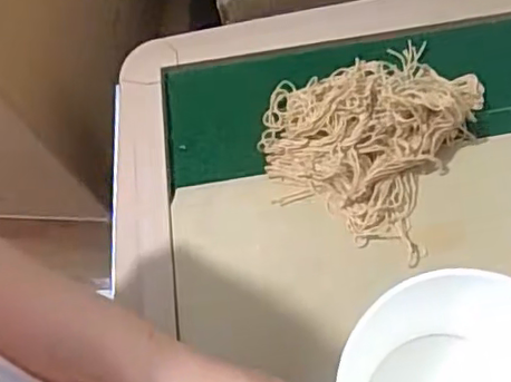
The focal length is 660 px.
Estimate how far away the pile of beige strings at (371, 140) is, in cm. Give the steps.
Edges: (425, 43), (346, 225)
True size ≈ 18.7 cm
Size in pixels = √((425 − 346)² + (225 − 43)²) = 198 px
Distance = focal length × true size ÷ size in pixels = 660 × 18.7 ÷ 198 = 62.3 cm
